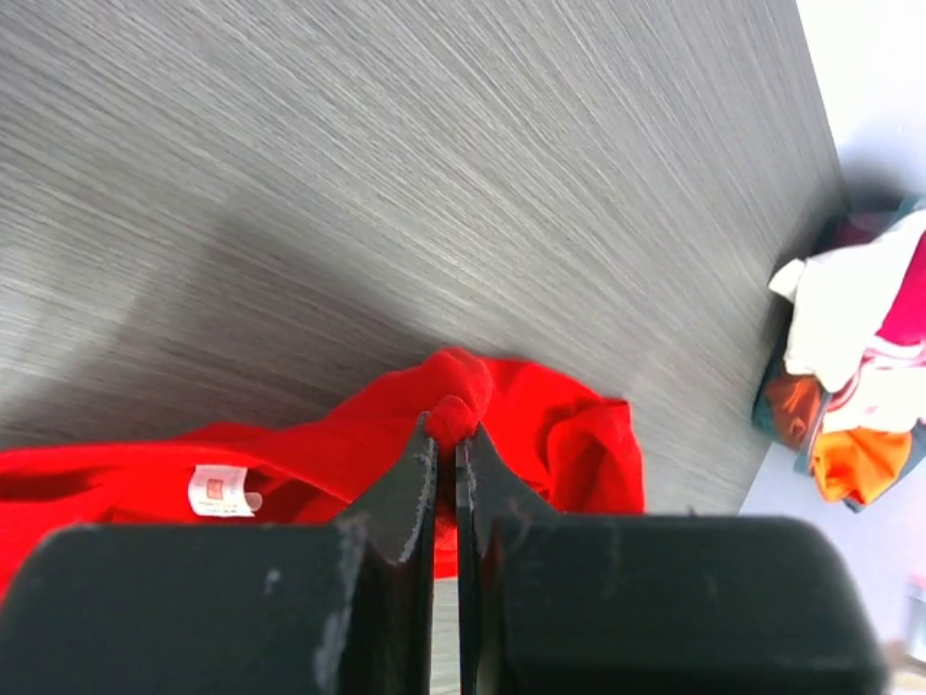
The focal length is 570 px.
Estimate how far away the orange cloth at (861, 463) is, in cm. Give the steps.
Physical span: about 9.3 cm
Edges: (858, 501), (864, 429)
Span in the image = sqrt((864 - 858)^2 + (501 - 429)^2) = 72 px
Depth = focal length * physical span / span in the image = 570 * 9.3 / 72 = 73.6 cm
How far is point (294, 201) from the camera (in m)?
0.262
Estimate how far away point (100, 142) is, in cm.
20.7
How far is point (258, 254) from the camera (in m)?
0.258
